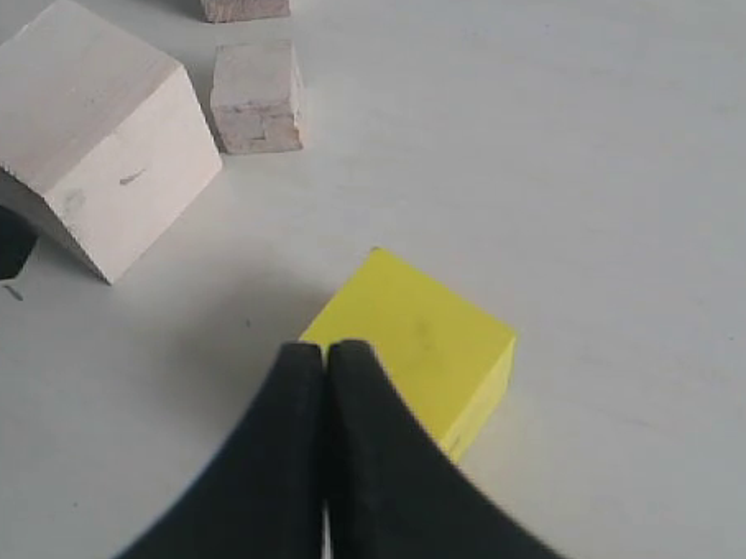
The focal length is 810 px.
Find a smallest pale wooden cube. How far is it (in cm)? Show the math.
Pixel: (257, 94)
Edges: (257, 43), (257, 152)
Apparent span = 152 - 43 = 109 px
Real span ≈ 5.3 cm
Depth = focal length · real span / apparent span = 810 · 5.3 / 109 = 39.4 cm
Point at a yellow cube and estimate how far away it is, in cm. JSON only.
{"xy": [446, 355], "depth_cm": 27.5}
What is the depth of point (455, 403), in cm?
26.6
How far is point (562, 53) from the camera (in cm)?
41.5
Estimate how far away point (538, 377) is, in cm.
32.9
